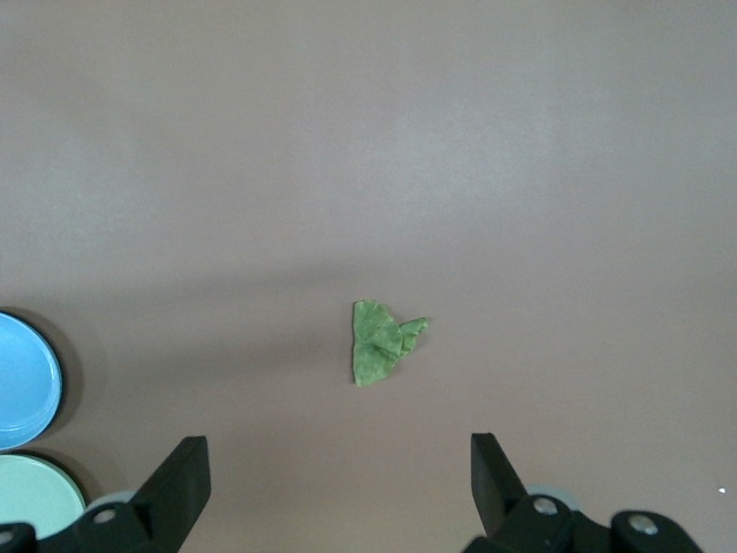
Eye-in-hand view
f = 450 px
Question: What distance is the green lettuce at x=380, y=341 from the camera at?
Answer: 60.4 cm.

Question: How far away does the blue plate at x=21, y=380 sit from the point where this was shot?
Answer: 60.6 cm or so.

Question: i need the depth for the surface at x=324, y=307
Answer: I'd estimate 60.8 cm.

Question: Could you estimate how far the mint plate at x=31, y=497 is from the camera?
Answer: It's 63.4 cm away.

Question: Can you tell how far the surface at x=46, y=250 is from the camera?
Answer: Somewhere near 59.7 cm.

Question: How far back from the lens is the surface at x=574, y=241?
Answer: Its depth is about 59.3 cm.

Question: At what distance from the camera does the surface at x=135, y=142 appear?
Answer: About 57.5 cm.

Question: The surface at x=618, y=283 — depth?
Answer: 60.2 cm or so.

